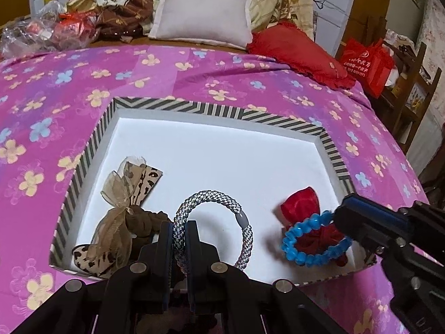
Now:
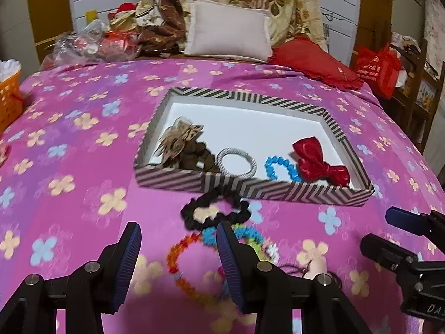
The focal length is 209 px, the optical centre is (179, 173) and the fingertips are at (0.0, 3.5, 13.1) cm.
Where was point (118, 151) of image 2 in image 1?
[41, 208]
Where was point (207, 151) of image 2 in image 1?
[163, 230]
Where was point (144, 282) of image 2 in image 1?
out of view
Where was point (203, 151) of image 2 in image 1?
[159, 231]
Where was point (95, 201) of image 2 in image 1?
[22, 289]
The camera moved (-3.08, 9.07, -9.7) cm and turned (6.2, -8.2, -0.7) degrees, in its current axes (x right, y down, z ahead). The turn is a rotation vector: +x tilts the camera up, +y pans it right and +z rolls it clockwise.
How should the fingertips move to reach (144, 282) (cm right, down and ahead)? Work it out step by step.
In image 1: out of view, so can't triangulate
Estimated depth ≈ 17.3 cm
Right of the camera ≈ -3.3 cm
Down from the camera ≈ 10.1 cm
Offset = (right, down, depth) − fingertips = (-3.3, 10.1, 17.3) − (0.0, 3.5, 13.1) = (-3.3, 6.6, 4.2) cm
Is that point where the fingertips would close? no
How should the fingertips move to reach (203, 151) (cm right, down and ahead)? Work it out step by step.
In image 1: (159, 231)
Lens distortion: small
Corrected for the turn = (159, 231) rotated by (-6.2, 8.2, 0.7) degrees = (188, 256)
Disparity in y = 256 − 151 = 105 px
Pixels from centre = 256 − 173 = 83 px
Depth = (focal length × move down − pixels from centre × move ahead) / disparity = (209 × 9.07 − 83 × (-9.7)) / 105 = (1895.63 − (-805.1)) / 105 = 2700.73 / 105 = 25.7 cm
Right of the camera = (x − centre x) × depth / focal length = (203 − 179) × 25.7 / 209 = 3.0 cm
Down from the camera = (y − centre y) × depth / focal length = (151 − 173) × 25.7 / 209 = -2.7 cm
Offset = (right, down, depth) − fingertips = (3.0, -2.7, 25.7) − (0.0, 3.5, 13.1) = (3.0, -6.2, 12.6) cm
Is that point where the fingertips would close? no
